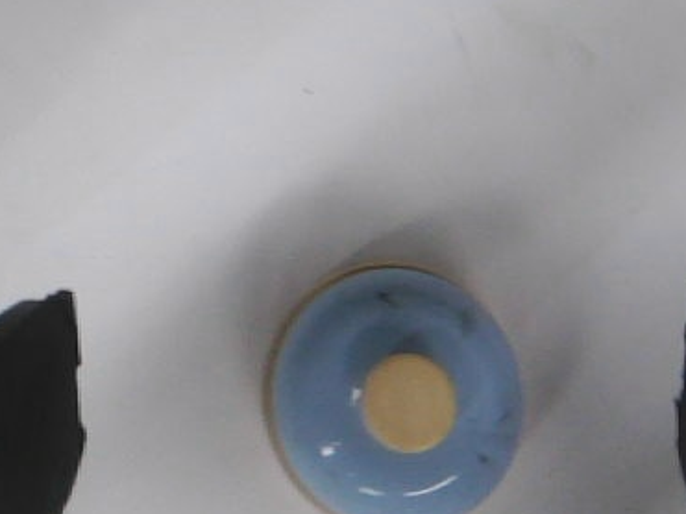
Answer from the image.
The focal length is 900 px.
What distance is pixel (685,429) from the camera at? approximately 10.6 centimeters
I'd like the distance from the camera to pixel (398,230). approximately 23.6 centimeters
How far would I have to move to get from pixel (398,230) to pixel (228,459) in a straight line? approximately 7.0 centimeters
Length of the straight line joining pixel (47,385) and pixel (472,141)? approximately 15.9 centimeters
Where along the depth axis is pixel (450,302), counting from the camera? approximately 20.6 centimeters
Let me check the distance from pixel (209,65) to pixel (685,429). approximately 16.7 centimeters
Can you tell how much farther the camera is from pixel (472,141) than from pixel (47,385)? approximately 13.7 centimeters
